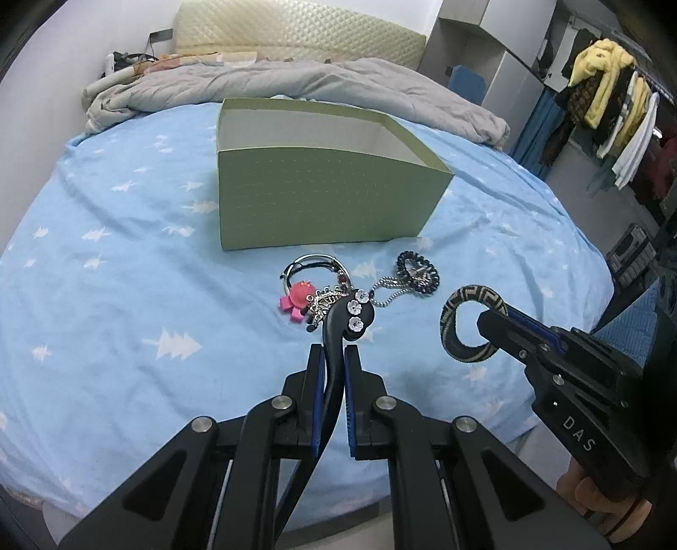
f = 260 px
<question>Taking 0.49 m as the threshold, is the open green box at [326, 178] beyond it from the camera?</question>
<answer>no</answer>
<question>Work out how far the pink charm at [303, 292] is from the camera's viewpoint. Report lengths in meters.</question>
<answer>0.225</answer>
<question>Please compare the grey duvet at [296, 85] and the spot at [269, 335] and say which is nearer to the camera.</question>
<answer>spot at [269, 335]</answer>
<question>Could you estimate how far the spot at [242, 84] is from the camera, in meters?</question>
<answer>0.525</answer>
